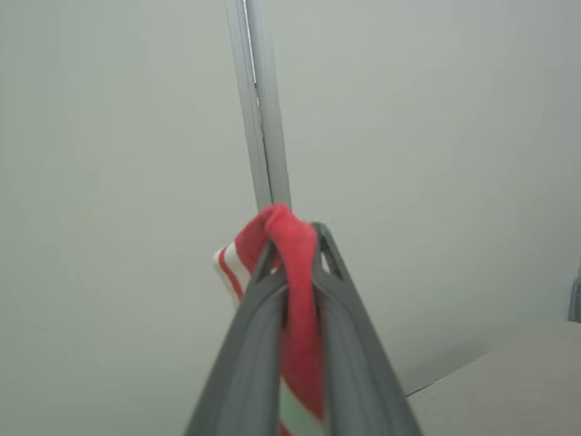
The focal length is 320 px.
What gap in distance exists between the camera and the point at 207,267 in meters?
0.591

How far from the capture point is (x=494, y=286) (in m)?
0.851

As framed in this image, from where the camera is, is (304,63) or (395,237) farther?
(395,237)

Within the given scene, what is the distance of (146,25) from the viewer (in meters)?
0.474

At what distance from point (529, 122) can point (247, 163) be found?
703 millimetres

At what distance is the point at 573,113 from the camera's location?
77.9 cm

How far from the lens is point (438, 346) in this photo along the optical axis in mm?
843

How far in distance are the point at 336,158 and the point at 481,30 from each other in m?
0.434

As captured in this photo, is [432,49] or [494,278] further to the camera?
[494,278]

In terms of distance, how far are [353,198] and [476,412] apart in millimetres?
415

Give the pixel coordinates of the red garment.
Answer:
(300, 324)

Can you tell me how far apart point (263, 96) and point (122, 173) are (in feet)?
0.862

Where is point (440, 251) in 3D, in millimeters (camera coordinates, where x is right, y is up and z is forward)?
(367, -82, 763)

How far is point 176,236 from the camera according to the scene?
0.561 metres

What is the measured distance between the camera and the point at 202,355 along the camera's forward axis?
631 mm

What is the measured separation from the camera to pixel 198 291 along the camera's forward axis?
23.53 inches

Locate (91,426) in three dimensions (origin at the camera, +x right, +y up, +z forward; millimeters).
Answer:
(-364, -383, 594)
